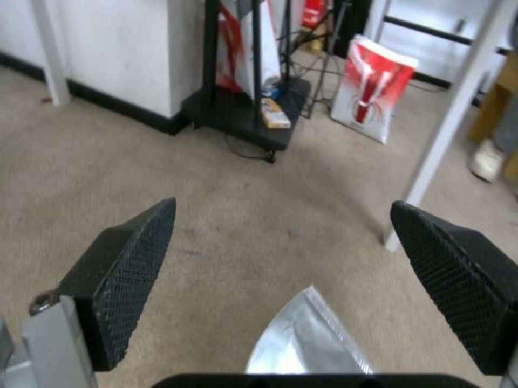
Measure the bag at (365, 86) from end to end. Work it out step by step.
True size ≈ 26.8 cm
Edge pixels: (342, 77), (397, 99)
Size in pixels = sqrt((397 - 342)^2 + (99 - 77)^2) = 59 px
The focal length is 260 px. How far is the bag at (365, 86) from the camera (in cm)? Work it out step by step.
Distance = focal length * true size / size in pixels = 260 * 26.8 / 59 = 118.1 cm
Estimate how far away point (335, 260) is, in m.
0.722
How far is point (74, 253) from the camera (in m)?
0.580
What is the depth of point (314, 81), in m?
1.711
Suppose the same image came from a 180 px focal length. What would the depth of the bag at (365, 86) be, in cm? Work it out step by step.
Distance = focal length * true size / size in pixels = 180 * 26.8 / 59 = 81.8 cm
